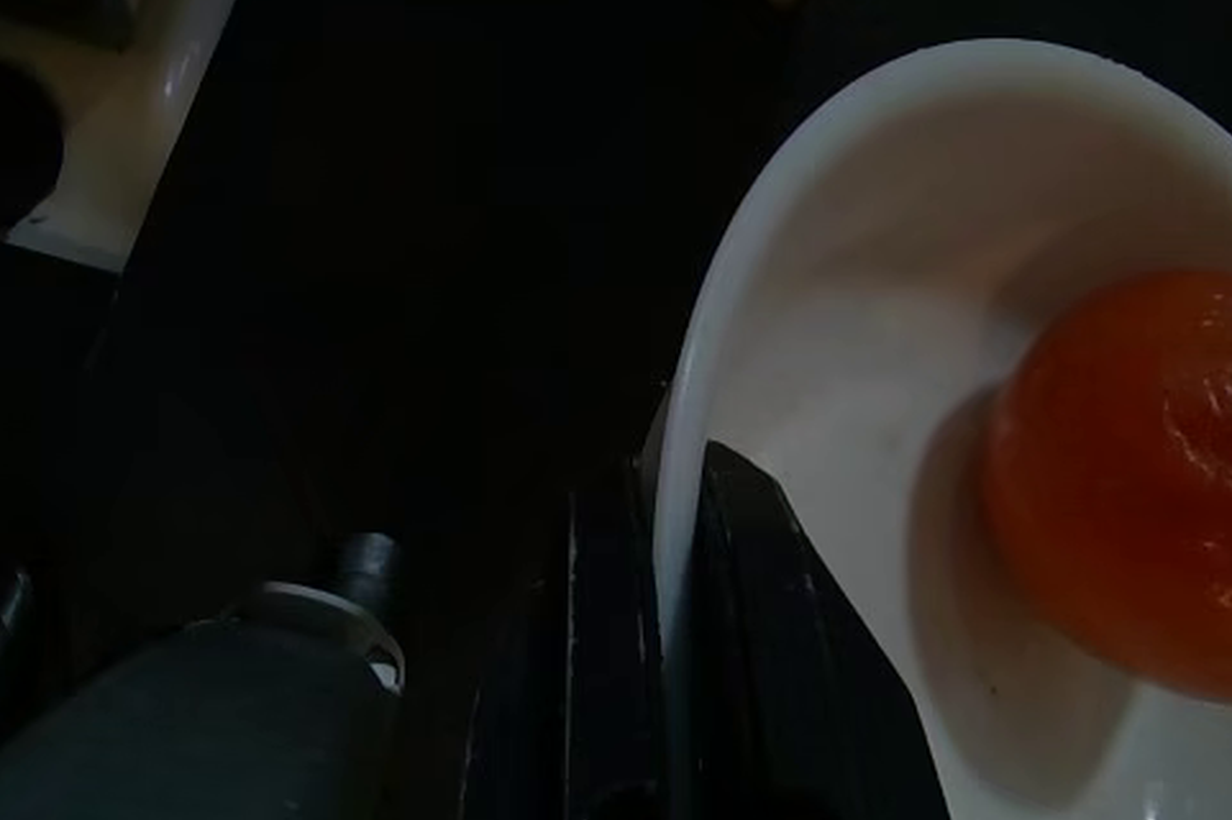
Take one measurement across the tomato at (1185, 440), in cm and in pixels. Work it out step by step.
Physical span ≈ 5.2 cm
Opposite edges: (1185, 272), (1185, 690)
Apparent span = 690 - 272 = 418 px
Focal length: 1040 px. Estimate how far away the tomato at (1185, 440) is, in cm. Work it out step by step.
Distance from the camera = focal length × physical span / apparent span = 1040 × 5.2 / 418 = 12.9 cm
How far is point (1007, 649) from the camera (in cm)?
14.7
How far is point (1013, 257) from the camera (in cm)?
14.8
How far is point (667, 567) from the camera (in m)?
0.082
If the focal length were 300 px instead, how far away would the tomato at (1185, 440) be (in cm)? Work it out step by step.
Distance from the camera = focal length × physical span / apparent span = 300 × 5.2 / 418 = 3.7 cm
